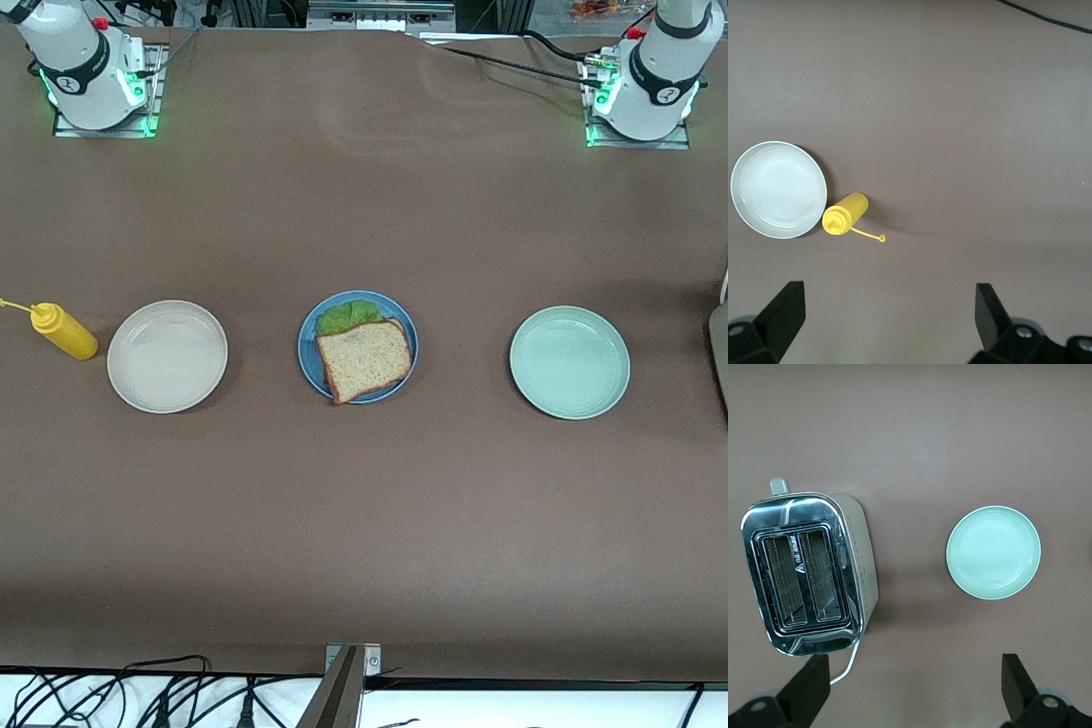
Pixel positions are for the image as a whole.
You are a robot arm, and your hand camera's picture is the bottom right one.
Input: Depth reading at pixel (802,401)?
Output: 586 millimetres
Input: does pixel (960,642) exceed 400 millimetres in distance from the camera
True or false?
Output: True
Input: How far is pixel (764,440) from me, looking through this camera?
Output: 600 millimetres
